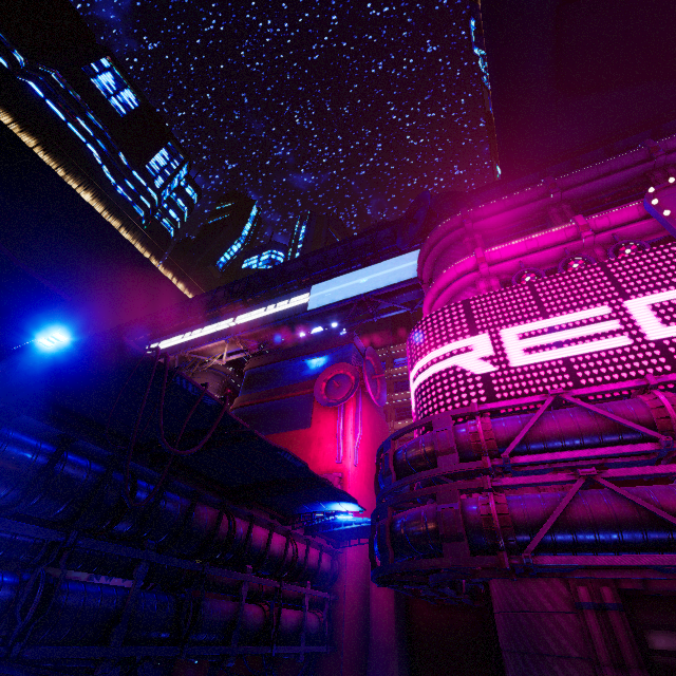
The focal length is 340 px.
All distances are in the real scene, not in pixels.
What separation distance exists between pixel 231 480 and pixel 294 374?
20446mm

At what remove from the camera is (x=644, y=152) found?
62.2 ft

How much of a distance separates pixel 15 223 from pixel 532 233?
89.4 m

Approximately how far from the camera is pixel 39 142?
247ft

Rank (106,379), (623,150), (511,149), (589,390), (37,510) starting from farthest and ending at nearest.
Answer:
(511,149), (623,150), (589,390), (37,510), (106,379)

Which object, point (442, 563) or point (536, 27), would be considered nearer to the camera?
point (442, 563)

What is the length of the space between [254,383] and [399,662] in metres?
24.3

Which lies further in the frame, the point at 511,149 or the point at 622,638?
the point at 511,149

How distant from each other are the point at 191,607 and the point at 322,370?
71.2 feet

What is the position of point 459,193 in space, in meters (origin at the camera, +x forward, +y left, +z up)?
(26.03, -9.40, 11.10)

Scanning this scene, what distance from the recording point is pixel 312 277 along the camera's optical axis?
38.8m

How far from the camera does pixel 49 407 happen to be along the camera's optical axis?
8664 mm

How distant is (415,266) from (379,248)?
6395 mm

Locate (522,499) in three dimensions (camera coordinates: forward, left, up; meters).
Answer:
(9.63, -5.25, -4.59)

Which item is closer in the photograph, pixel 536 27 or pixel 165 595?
pixel 165 595

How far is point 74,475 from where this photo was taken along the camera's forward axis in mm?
9328

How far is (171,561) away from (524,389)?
1380 centimetres

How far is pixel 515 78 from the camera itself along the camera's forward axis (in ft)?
141

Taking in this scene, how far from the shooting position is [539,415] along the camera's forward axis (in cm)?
1064

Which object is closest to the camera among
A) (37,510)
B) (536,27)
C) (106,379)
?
(106,379)

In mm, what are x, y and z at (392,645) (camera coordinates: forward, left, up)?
(18453, -2970, -16810)

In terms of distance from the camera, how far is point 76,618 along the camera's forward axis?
8.67 m

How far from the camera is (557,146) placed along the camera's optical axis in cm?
4719
